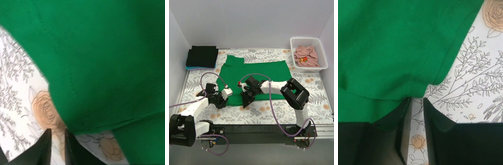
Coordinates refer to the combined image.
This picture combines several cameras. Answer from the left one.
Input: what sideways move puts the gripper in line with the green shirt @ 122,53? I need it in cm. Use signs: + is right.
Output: 3
